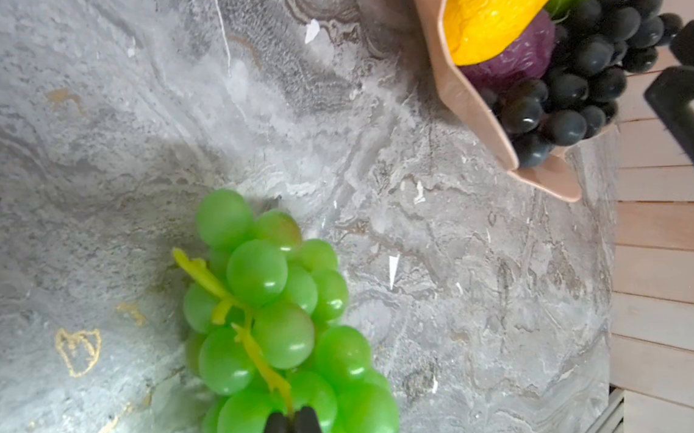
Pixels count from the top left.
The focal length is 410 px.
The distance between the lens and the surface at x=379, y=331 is 243 millimeters.
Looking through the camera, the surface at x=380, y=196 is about 237 millimeters away.
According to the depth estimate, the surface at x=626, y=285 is 727 millimeters from the camera.
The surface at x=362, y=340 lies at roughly 133 millimeters from the camera.
